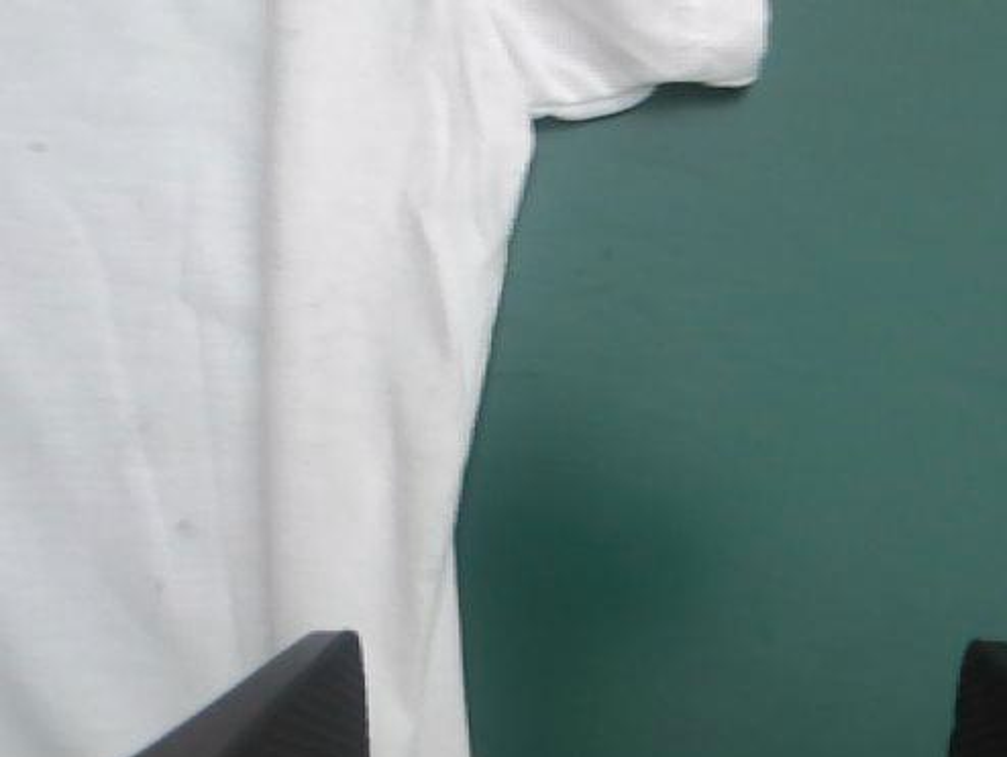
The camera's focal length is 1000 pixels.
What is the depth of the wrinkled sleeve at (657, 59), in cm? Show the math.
Physical size ≈ 6.3 cm
Opposite edges: (512, 59), (761, 59)
Size in pixels = 761 - 512 = 249 px
Depth = focal length × physical size / size in pixels = 1000 × 6.3 / 249 = 25.3 cm
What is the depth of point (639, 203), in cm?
26.1
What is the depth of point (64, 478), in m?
0.240
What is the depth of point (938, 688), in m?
0.264
